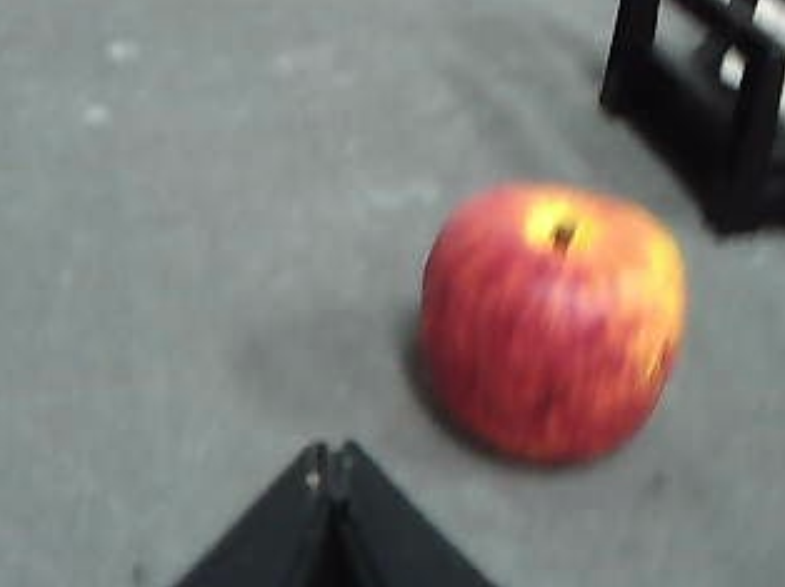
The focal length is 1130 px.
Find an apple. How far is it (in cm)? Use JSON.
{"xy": [553, 286], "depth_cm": 29.6}
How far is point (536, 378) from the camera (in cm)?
29.9
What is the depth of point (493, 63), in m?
0.575
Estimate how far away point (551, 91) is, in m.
0.552
